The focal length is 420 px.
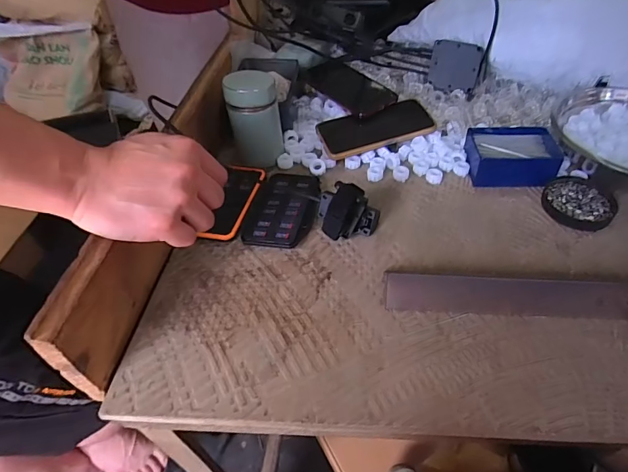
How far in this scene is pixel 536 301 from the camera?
1.312 feet

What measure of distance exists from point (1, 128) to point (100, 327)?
17.2cm

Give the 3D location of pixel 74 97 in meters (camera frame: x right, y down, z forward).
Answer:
(-1.063, -0.628, 1.989)

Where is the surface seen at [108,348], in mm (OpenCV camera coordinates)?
(-179, 99, 402)

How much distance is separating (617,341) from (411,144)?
13.51 inches

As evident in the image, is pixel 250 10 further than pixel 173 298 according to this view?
Yes

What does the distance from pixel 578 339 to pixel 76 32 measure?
2229 mm

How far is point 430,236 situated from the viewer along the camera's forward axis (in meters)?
0.49

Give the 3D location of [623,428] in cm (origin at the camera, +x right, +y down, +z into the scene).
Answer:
(25.6, 15.9, 32.4)

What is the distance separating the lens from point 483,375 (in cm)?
36.6

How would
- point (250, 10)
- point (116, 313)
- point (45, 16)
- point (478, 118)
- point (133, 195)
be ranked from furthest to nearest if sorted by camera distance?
point (45, 16) > point (250, 10) > point (478, 118) > point (116, 313) > point (133, 195)

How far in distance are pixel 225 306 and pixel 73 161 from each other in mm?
186

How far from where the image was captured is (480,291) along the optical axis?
0.41 metres

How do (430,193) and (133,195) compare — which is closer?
(133,195)

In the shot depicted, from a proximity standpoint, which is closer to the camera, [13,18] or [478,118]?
[478,118]

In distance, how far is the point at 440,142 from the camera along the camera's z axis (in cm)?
58.0

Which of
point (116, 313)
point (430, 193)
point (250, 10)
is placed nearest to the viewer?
point (116, 313)

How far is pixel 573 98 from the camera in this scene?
55.2 cm

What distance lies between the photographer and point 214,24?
836mm

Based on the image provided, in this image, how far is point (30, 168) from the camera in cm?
33.3

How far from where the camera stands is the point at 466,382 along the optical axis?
36.4 centimetres

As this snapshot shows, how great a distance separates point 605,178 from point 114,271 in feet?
1.89

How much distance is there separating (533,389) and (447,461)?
79.1 cm
